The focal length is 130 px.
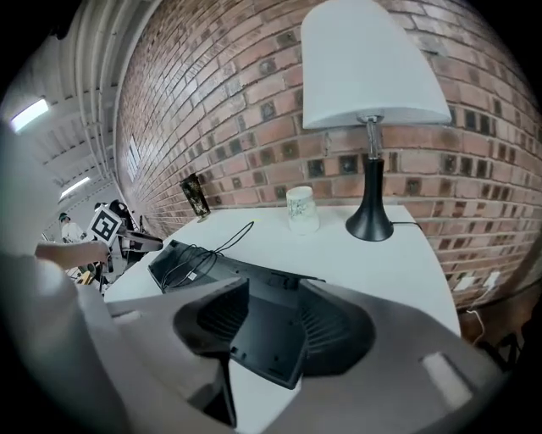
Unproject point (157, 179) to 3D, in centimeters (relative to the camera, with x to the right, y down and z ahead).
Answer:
(-92.1, -29.6, 81.0)

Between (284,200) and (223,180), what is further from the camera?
(223,180)

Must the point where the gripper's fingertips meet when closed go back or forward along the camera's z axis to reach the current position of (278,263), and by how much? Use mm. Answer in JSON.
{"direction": "forward", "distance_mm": 114}

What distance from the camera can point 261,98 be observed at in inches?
10.73

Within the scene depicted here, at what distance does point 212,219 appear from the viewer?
507mm

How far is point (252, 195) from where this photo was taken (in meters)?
0.46

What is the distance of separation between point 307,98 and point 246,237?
1.010ft

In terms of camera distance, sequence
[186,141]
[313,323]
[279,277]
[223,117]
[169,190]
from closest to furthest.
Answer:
[313,323], [279,277], [223,117], [186,141], [169,190]

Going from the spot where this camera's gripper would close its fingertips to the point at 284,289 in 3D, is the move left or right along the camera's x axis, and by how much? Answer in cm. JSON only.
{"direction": "right", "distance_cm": 2.3}

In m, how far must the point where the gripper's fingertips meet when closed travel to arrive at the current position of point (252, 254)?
0.16

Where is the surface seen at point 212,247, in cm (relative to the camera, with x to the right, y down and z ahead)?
(-15.7, 8.6, 31.9)

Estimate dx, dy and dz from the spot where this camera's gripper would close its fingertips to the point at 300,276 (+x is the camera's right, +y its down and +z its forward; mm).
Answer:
(44, 26, 48)

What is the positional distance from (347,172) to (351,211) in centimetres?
9.8

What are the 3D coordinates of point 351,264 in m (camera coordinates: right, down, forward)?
(0.123, 0.075, 0.173)

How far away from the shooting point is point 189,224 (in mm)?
537

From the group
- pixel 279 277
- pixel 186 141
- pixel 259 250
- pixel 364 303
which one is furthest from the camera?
pixel 186 141

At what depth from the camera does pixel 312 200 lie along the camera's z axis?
0.800 ft

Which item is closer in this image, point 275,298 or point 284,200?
point 275,298

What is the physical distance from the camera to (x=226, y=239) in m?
0.34

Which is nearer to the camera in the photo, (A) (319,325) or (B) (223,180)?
(A) (319,325)

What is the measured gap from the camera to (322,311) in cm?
7.3

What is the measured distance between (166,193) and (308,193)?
110.2cm

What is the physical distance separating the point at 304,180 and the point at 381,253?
258mm

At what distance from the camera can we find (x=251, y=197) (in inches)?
18.40

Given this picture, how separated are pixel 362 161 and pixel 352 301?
0.31 metres

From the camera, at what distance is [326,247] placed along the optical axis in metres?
0.22

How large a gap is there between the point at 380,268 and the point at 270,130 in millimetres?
389
